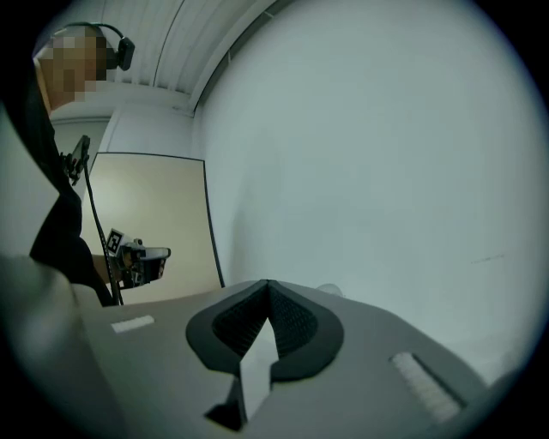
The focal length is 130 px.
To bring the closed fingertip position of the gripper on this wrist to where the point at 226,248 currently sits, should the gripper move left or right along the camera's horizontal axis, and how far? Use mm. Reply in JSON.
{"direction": "left", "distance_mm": 280}

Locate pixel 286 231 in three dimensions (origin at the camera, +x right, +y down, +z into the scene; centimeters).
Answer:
(4.7, 4.8, 43.8)

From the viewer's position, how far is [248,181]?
22.71 inches

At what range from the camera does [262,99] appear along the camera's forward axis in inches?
19.21

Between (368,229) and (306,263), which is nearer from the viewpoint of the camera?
(368,229)

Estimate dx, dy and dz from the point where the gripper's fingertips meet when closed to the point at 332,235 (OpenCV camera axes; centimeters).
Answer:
(16.6, -0.5, 21.7)

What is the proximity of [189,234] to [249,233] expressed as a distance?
0.487 m

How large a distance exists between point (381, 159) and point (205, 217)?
99.6 centimetres

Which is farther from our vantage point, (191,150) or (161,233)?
(191,150)

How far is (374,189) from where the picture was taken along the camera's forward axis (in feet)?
0.804

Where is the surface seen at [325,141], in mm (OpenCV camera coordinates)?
(149, -214, 318)

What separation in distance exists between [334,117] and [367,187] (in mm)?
217

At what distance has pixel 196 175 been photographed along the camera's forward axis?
0.928 meters

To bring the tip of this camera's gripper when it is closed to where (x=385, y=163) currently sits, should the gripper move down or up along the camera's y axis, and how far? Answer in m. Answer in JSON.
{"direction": "up", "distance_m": 0.172}

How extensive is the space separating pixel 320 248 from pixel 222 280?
754 mm

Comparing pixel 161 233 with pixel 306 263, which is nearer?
pixel 306 263

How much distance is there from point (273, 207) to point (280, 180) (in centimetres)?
10.0

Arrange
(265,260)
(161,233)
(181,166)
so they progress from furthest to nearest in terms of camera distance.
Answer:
(181,166) → (161,233) → (265,260)

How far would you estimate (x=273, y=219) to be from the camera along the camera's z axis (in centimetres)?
47.8

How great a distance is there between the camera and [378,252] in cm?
24.2

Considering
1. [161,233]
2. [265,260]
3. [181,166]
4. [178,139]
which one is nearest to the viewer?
[265,260]

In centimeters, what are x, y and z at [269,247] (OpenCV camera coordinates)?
(-1.0, 11.8, 49.7)

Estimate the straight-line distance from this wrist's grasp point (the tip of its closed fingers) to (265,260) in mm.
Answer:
431

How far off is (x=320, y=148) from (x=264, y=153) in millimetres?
244

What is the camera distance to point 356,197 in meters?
0.276

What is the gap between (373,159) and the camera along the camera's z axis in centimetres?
23.9

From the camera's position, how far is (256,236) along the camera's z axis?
55.6 cm
